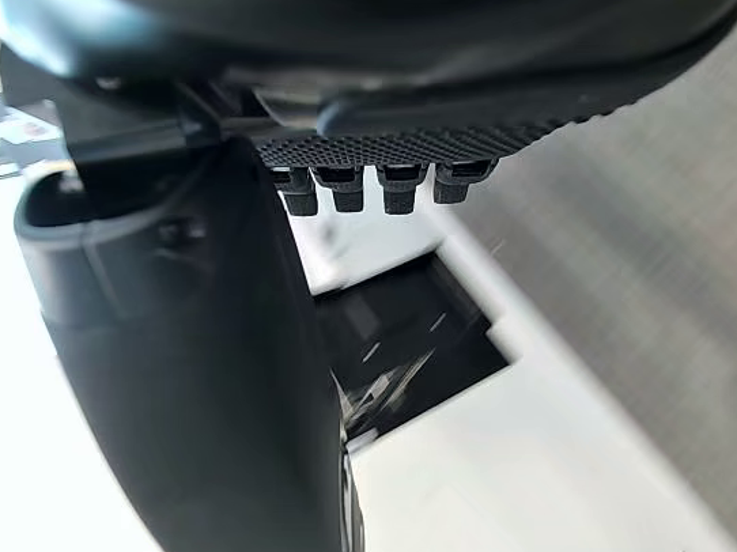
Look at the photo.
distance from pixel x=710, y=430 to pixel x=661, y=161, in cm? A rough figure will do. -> 48
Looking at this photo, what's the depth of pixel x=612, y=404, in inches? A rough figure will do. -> 34
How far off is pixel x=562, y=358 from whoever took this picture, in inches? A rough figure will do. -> 35
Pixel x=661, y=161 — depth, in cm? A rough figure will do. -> 66
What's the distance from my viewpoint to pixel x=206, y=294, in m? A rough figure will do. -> 0.05
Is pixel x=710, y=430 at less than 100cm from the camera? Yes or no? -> yes
